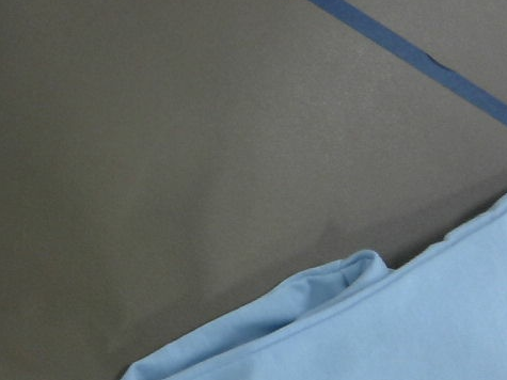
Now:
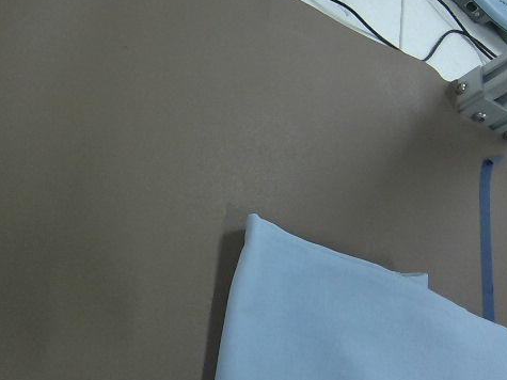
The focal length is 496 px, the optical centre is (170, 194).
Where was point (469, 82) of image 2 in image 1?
out of view
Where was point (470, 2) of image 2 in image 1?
out of view
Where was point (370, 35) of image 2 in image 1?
out of view
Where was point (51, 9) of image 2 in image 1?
out of view
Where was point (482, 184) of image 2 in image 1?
out of view
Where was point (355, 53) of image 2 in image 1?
out of view
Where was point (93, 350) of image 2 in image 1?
out of view
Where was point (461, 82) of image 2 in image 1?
out of view
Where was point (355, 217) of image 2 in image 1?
out of view
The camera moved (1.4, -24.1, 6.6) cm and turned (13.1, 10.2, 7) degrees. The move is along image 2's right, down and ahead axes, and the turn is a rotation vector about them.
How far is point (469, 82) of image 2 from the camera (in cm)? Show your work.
In image 1: out of view, so can't triangulate
Estimated depth ≈ 37.4 cm
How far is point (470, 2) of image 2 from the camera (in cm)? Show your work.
In image 1: out of view, so can't triangulate
Estimated depth ≈ 63.7 cm
